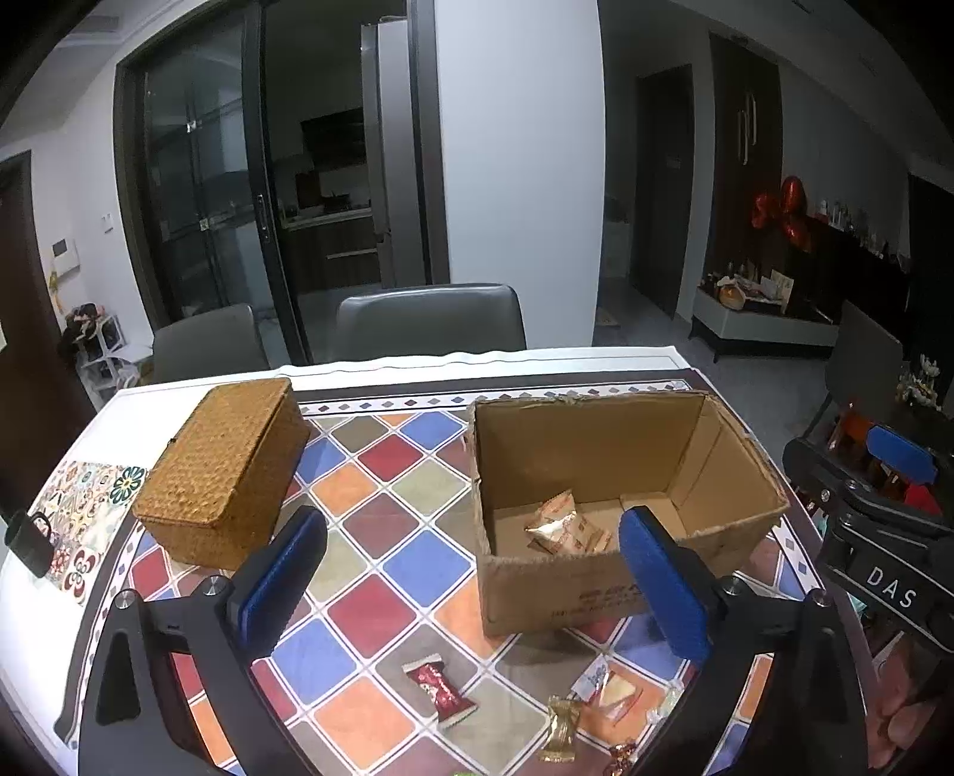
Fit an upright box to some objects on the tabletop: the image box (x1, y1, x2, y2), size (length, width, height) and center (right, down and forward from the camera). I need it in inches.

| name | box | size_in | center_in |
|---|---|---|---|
| red wrapped candy | [402, 654, 477, 729] | [2.5, 1.3, 0.8] | [-1.2, 9.4, 8.6] |

